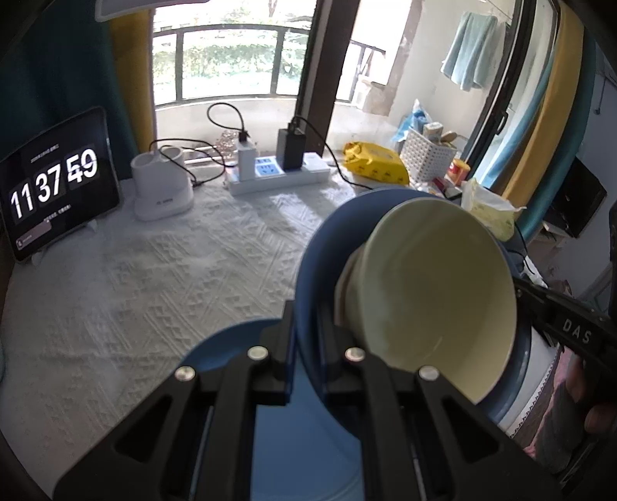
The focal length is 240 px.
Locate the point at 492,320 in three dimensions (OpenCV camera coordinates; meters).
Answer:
(0.123, 0.047, 0.118)

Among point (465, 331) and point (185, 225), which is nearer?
point (465, 331)

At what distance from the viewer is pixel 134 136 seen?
284 millimetres

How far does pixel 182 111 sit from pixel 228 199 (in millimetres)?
1601

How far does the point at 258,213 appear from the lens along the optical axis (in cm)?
34.6

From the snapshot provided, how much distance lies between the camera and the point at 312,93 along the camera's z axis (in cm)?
43.5

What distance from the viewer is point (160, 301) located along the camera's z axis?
0.227 metres

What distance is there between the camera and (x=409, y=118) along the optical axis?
445 millimetres

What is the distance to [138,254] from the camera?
255 mm

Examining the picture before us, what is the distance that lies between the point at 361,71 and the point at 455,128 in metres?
1.009

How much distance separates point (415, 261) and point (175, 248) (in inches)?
10.91

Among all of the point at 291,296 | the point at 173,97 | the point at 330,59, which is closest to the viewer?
the point at 291,296

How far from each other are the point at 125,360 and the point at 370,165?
46.3cm

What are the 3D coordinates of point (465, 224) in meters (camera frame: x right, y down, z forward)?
(0.103, -0.017, 0.131)

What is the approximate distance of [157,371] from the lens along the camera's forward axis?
176mm

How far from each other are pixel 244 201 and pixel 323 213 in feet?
0.413

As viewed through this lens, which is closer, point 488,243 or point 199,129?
point 488,243

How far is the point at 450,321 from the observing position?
14.5cm

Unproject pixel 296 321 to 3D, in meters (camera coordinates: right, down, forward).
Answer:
(-0.005, 0.031, 0.099)

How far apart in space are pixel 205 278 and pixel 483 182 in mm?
1314

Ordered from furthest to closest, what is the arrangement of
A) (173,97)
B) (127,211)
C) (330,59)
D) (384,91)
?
(384,91) → (173,97) → (330,59) → (127,211)

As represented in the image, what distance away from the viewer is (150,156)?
0.956 ft

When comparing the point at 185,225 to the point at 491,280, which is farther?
the point at 185,225
